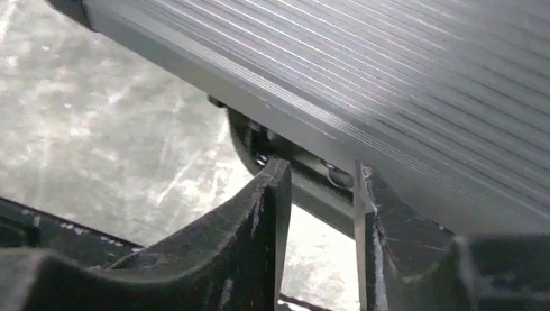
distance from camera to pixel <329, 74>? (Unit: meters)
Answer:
Looks like 0.165 m.
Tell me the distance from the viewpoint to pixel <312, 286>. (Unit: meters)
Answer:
Its depth is about 0.291 m.
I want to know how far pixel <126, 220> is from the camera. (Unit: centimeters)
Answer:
About 35.0 cm from the camera.
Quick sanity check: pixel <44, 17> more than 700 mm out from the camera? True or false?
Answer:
False
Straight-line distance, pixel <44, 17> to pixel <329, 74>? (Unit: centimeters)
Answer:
It's about 27.5 cm.
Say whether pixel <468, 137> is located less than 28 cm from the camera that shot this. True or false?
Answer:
True
